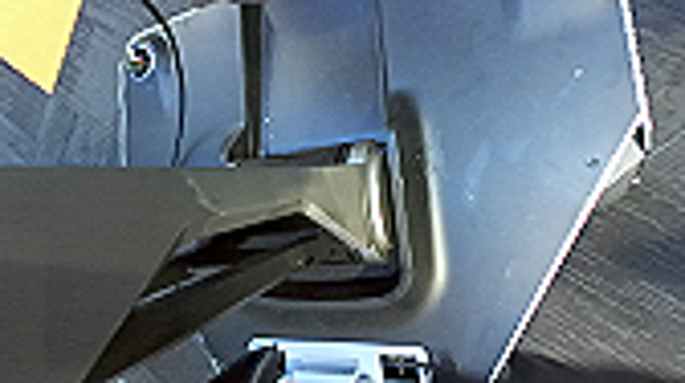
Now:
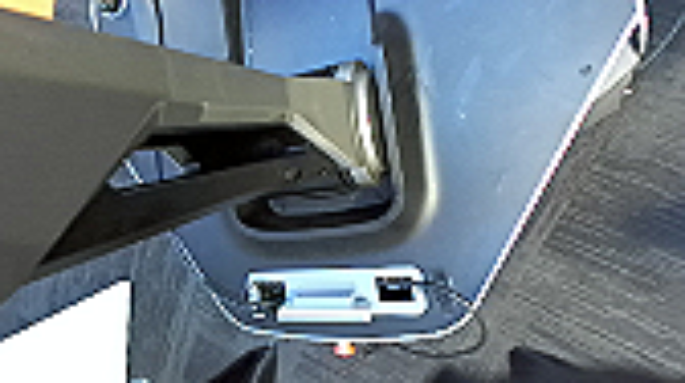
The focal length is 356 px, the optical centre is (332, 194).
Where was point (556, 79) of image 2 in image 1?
[564, 170]
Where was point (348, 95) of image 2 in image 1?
[361, 180]
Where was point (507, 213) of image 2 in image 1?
[516, 300]
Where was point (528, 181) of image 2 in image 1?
[536, 269]
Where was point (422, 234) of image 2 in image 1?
[429, 313]
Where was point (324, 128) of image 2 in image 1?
[337, 215]
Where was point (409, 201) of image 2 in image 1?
[417, 279]
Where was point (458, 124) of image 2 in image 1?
[467, 205]
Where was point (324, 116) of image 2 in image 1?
[337, 202]
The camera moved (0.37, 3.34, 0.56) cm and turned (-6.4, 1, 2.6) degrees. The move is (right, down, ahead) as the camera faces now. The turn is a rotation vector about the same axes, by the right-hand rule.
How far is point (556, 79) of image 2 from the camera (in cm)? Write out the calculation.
Match in image 1: (564, 170)
Lens distortion: small
Corrected for the turn = (564, 170) rotated by (6.4, -1, -2.6) degrees = (557, 120)
Shift in y = 120 − 79 = 41 px
Pixels from centre = 120 − 194 = -74 px
Depth = (focal length × move down − pixels from centre × move ahead) / shift = (356 × 3.34 − (-74) × 0.56) / 41 = (1189.04 − (-41.44)) / 41 = 1230.48 / 41 = 30.0 cm
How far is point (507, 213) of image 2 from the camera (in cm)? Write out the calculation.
Match in image 1: (516, 300)
Lens distortion: small
Corrected for the turn = (516, 300) rotated by (6.4, -1, -2.6) degrees = (507, 249)
Shift in y = 249 − 213 = 36 px
Pixels from centre = 249 − 194 = 55 px
Depth = (focal length × move down − pixels from centre × move ahead) / shift = (356 × 3.34 − 55 × 0.56) / 36 = (1189.04 − 30.8) / 36 = 1158.24 / 36 = 32.2 cm
